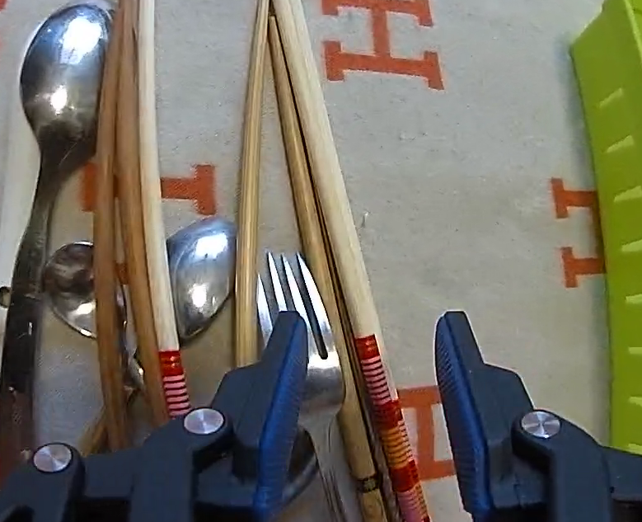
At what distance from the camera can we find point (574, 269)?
0.671 ft

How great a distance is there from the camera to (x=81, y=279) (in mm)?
157

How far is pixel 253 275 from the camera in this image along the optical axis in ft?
0.55

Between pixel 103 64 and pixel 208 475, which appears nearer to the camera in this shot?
pixel 208 475

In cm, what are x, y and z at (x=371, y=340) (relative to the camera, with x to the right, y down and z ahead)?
(1.6, 2.6, 16.1)

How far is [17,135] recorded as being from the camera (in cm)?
15.3

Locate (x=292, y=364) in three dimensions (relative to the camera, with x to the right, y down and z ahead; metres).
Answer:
(-0.006, 0.022, 0.106)

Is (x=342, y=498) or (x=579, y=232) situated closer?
(x=342, y=498)

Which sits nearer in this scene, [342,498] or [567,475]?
[567,475]

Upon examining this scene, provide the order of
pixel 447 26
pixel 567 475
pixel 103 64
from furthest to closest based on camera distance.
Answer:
pixel 447 26, pixel 103 64, pixel 567 475

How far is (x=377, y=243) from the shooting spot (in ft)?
0.62

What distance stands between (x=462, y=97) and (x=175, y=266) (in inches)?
5.30

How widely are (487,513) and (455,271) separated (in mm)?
135

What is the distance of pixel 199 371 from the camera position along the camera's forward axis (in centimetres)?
16.8

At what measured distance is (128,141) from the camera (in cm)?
15.4

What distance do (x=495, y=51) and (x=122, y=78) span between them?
16.0 cm

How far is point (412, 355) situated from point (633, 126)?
0.13m

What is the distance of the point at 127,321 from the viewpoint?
0.16m

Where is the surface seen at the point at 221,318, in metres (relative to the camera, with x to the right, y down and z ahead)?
(-0.034, 0.020, 0.169)

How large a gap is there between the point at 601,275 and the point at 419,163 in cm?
10.2

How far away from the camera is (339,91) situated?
0.19 metres

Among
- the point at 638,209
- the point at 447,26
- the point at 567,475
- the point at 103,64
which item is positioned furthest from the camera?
the point at 447,26

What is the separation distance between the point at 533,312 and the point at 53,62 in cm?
21.1
